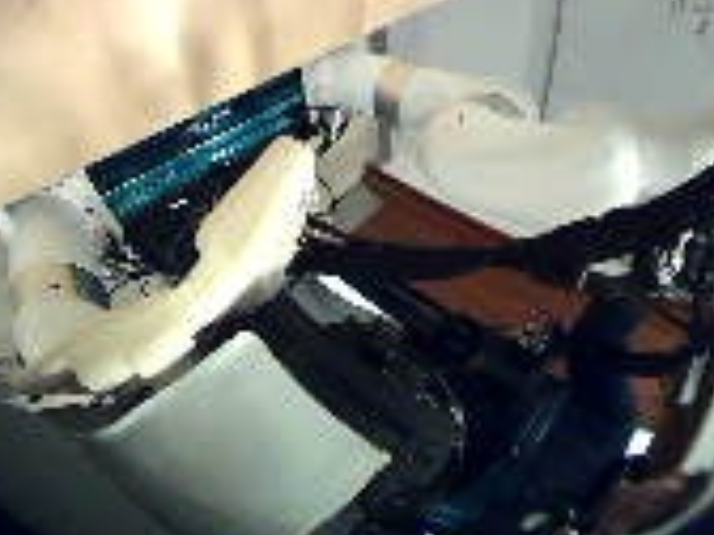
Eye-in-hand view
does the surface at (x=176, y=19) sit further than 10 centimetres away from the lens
Yes
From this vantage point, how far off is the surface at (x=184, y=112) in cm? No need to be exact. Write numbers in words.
Thirty centimetres
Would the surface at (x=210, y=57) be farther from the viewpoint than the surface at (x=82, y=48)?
Yes
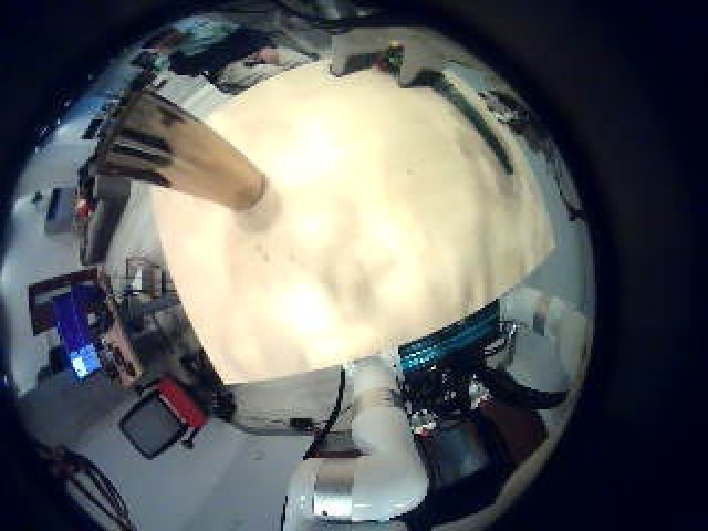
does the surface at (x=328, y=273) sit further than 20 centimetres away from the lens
Yes
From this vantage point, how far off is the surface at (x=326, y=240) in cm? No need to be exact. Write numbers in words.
Twenty-nine centimetres
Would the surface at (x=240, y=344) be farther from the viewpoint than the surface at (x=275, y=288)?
Yes
